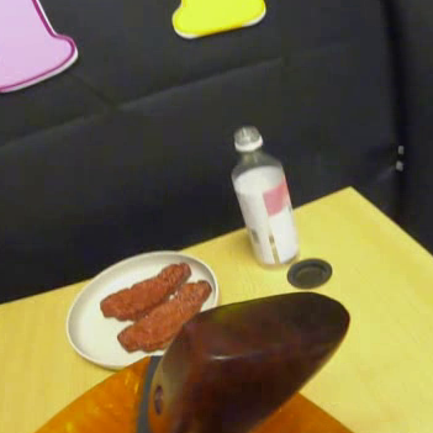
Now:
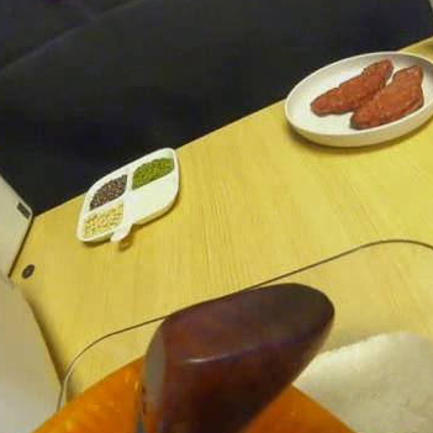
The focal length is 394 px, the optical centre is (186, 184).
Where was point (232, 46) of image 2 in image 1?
[55, 208]
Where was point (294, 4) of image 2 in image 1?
[122, 168]
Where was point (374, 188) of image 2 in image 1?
hidden
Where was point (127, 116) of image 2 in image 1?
out of view
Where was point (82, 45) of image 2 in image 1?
out of view
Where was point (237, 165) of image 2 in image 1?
[22, 346]
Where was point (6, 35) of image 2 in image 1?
out of view
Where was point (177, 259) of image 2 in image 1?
out of view
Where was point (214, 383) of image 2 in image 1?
on the gripper
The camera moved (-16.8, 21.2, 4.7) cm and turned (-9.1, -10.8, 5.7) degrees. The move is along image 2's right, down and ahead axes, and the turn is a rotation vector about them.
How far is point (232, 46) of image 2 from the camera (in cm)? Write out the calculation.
Match in image 1: (55, 208)
Lens distortion: too large to triangulate
Depth ≈ 60.1 cm
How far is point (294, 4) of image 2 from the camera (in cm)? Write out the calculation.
Match in image 1: (122, 168)
Lens distortion: too large to triangulate
Depth ≈ 56.9 cm
